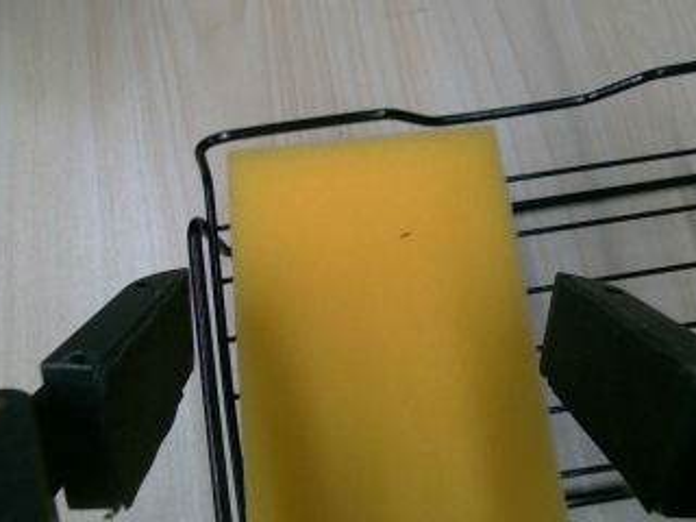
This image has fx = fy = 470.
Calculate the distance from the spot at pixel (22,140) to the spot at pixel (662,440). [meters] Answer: 0.233 m
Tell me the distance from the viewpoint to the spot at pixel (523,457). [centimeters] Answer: 10.8 cm
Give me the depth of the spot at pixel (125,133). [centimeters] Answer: 19.3 cm
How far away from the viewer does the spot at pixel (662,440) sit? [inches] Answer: 2.7 in
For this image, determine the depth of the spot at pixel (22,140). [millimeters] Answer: 192 mm
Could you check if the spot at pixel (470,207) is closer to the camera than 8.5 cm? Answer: no
